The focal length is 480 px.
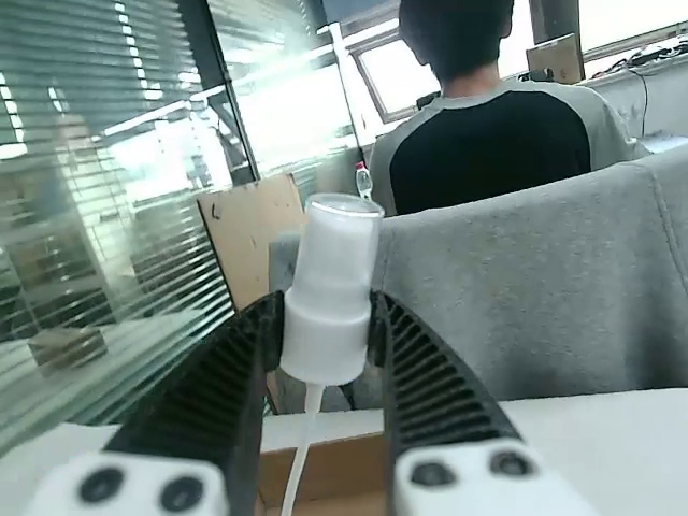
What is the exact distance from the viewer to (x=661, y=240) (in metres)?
0.484

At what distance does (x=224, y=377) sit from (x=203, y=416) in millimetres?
12

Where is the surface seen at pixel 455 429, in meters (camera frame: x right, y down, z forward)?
(0.019, 0.031, 0.089)

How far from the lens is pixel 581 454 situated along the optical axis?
0.467m

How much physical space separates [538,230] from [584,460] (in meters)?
0.226

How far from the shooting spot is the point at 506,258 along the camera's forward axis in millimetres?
517

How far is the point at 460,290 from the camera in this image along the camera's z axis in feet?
1.730

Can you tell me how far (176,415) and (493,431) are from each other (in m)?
0.059

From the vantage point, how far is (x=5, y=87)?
899 millimetres

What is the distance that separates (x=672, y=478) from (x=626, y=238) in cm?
22.4

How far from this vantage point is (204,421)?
92 mm

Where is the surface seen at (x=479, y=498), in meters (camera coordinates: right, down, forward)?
(0.019, 0.036, 0.072)

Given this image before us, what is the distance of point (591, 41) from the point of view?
2689 millimetres

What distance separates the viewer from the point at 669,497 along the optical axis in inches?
15.42

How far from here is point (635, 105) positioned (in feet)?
7.493

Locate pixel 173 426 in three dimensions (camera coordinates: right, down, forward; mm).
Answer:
(-33, 31, 90)
